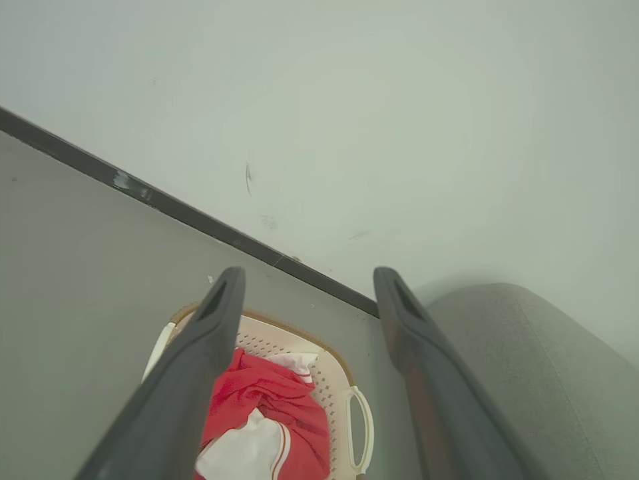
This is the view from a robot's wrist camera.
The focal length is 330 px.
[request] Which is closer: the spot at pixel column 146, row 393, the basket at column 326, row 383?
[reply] the spot at pixel column 146, row 393
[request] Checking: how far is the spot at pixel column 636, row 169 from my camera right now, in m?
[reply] 0.567 metres
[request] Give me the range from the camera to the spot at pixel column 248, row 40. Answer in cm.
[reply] 45.7 centimetres
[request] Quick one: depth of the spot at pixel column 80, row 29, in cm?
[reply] 44.7 centimetres
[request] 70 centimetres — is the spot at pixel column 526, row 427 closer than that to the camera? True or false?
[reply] true
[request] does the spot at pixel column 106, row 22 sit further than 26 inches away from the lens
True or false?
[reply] false
